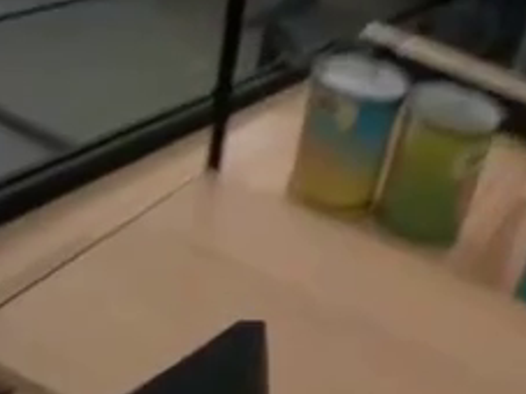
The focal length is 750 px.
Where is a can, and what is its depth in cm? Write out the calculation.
Position in the image: (358, 86)
Edge pixels: (304, 120), (389, 145)
Span in pixels = sqrt((389 - 304)^2 + (145 - 120)^2) = 89 px
Physical span ≈ 6.2 cm
Depth = focal length * physical span / span in pixels = 750 * 6.2 / 89 = 52.2 cm
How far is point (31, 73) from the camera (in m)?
2.577
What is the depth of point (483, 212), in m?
0.607
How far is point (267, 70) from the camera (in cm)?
70.2
